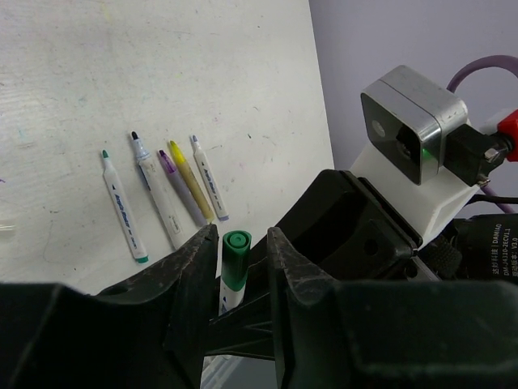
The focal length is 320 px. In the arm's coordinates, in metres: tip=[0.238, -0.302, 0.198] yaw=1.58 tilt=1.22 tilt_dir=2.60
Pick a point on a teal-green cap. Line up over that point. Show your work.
Teal-green cap: pixel (236, 241)
Going straight down, the gripper lands at: (60, 223)
Offset right in the image ~ -0.014 m (as if seen from straight overhead; perspective puts the point's pixel right of the landing spot)
Offset up in the image ~ -0.002 m
Image right, in the arm's axes = (cos(yaw), sin(yaw)) = (cos(1.58), sin(1.58)) = (-0.009, 1.000)
Image up, in the arm's axes = (-sin(yaw), cos(yaw)) = (-1.000, -0.009)
Move = offset right * image right + offset up * image up = -0.014 * (-0.009, 1.000) + (-0.002) * (-1.000, -0.009) = (0.002, -0.014) m
New position = tip + move = (0.238, -0.302) + (0.002, -0.014) = (0.240, -0.316) m
Distance to move = sqrt(0.002**2 + (-0.014)**2) = 0.014 m
Lined up before moving (within 0.02 m)? 0.014 < 0.02, so yes
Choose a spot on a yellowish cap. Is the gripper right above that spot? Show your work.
Yellowish cap: pixel (179, 158)
Going straight down, the gripper lands at: (60, 223)
Offset right in the image ~ 0.113 m
Offset up in the image ~ 0.067 m
Image right, in the arm's axes = (cos(yaw), sin(yaw)) = (cos(1.58), sin(1.58)) = (-0.009, 1.000)
Image up, in the arm's axes = (-sin(yaw), cos(yaw)) = (-1.000, -0.009)
Move = offset right * image right + offset up * image up = 0.113 * (-0.009, 1.000) + 0.067 * (-1.000, -0.009) = (-0.068, 0.112) m
New position = tip + move = (0.238, -0.302) + (-0.068, 0.112) = (0.170, -0.190) m
Distance to move = sqrt((-0.068)**2 + 0.112**2) = 0.131 m
Lined up (within 0.02 m)? 0.131 >= 0.02, so no
